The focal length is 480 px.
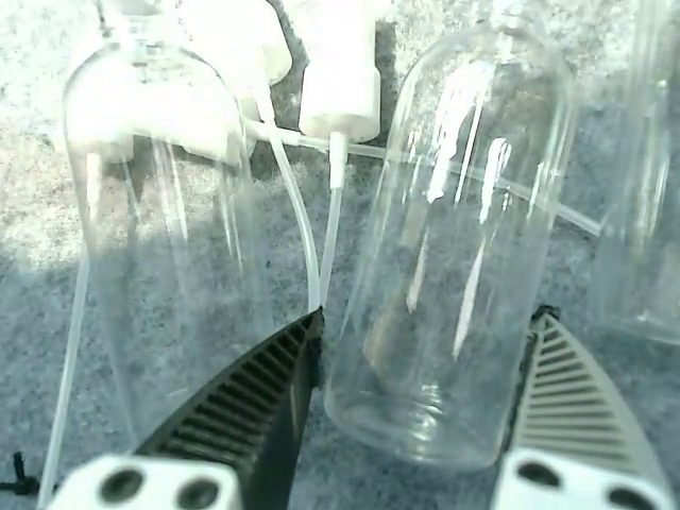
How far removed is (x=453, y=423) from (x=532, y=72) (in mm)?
97

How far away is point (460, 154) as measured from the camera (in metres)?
0.131

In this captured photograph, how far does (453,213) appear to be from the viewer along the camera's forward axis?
0.433ft

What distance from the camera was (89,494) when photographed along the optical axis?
2.73 inches

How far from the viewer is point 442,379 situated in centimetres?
12.7

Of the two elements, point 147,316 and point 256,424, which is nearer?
point 256,424

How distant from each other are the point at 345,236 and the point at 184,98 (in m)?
0.062

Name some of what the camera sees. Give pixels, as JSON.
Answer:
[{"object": "clear bottle", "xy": [458, 233]}]

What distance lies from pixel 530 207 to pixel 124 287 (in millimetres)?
131

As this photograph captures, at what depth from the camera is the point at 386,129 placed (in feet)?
0.478

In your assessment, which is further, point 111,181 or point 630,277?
point 111,181

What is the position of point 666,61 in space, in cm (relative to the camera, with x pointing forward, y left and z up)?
(12.9, -8.8, 5.2)

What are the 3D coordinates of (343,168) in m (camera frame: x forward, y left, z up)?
(0.140, -0.001, 0.025)

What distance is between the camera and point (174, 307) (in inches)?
6.20

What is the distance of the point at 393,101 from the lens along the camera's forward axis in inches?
5.76

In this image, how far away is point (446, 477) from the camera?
13.2 centimetres

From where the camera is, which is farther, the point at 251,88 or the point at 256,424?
the point at 251,88

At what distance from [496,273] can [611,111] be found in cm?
5.5
